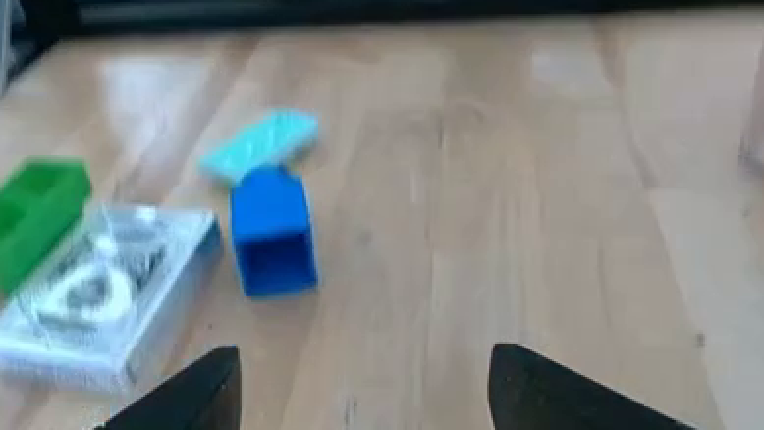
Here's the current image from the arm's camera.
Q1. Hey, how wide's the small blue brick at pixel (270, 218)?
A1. Approximately 31 millimeters.

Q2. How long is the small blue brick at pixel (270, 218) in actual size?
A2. About 57 millimeters, I think.

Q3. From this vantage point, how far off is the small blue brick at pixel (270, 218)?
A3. Roughly 256 millimeters.

